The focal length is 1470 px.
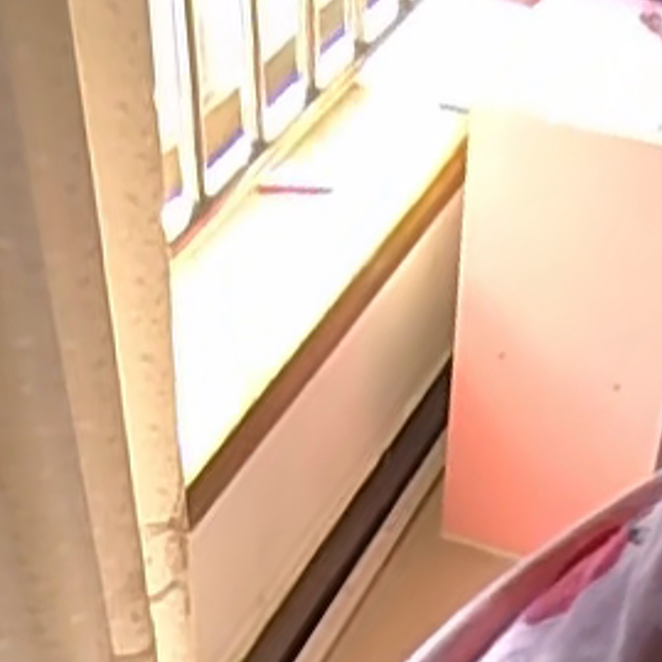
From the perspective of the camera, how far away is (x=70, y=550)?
0.656 m

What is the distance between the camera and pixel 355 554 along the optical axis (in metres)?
1.717

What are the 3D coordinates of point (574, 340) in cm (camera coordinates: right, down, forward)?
(26.1, 1.1, 157.8)

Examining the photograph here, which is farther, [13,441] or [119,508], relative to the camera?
[119,508]

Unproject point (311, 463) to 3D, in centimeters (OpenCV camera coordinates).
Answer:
(-2.0, 13.7, 151.0)

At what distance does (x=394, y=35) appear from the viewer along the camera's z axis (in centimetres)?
164.7

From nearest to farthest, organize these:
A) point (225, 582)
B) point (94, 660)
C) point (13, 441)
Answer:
point (13, 441) → point (94, 660) → point (225, 582)

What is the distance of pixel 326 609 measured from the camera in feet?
5.539

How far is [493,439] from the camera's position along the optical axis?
1.652m

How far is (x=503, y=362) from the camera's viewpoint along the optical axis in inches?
63.22

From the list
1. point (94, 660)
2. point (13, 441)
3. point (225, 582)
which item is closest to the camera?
point (13, 441)

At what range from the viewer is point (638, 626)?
274 mm

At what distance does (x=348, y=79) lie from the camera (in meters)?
1.581

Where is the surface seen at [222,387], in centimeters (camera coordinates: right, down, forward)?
(-12.1, 6.4, 165.5)

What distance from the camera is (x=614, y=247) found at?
1.495 meters

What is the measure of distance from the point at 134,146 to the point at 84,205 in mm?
48

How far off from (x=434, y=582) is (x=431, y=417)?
0.243 meters

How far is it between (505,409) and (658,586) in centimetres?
136.5

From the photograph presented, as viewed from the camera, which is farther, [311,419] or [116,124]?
[311,419]

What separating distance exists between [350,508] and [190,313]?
0.309 m

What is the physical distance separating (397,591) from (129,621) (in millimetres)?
1074

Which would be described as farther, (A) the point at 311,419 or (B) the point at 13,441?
(A) the point at 311,419

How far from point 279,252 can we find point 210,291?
96 mm
